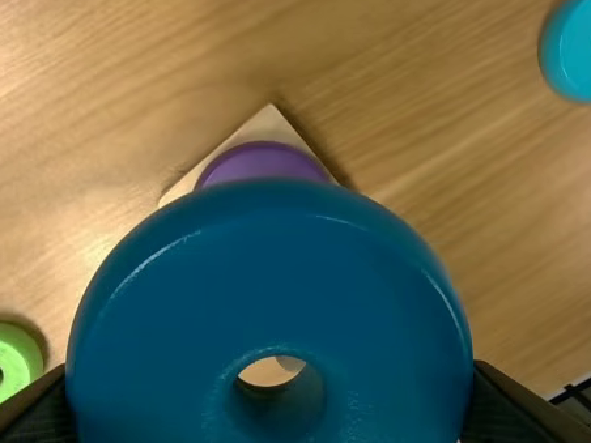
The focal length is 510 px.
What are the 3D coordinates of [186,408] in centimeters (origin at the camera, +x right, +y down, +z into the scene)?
(-1.7, 2.8, 7.7)

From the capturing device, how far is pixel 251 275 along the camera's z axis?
7.2cm

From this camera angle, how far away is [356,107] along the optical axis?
0.983 feet

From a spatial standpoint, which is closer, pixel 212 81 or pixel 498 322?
pixel 212 81

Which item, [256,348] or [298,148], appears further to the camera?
[298,148]

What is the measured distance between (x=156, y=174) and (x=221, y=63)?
0.239 feet

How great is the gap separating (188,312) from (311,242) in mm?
20

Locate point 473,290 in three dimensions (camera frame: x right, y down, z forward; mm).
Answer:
(115, 45, 336)

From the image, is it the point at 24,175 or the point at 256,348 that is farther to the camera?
the point at 24,175

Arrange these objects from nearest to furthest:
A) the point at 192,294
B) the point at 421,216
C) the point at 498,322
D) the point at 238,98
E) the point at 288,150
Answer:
the point at 192,294 → the point at 288,150 → the point at 238,98 → the point at 421,216 → the point at 498,322

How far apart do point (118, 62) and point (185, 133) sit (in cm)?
5.3

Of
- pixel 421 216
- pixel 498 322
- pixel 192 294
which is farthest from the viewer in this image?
pixel 498 322

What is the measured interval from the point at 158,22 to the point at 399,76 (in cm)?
13.9

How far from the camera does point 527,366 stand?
13.94 inches

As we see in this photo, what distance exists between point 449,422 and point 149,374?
0.047 m

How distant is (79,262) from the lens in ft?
0.968

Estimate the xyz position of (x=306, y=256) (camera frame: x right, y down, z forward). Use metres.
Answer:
(0.001, 0.005, 0.072)

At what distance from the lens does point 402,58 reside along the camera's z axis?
0.297m

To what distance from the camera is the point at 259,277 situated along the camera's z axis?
7.3 centimetres

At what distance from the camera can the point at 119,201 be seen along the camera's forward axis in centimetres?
29.1

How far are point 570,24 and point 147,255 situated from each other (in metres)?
0.298

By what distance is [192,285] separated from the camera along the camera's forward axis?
0.072 m

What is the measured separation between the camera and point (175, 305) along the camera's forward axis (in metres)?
0.072
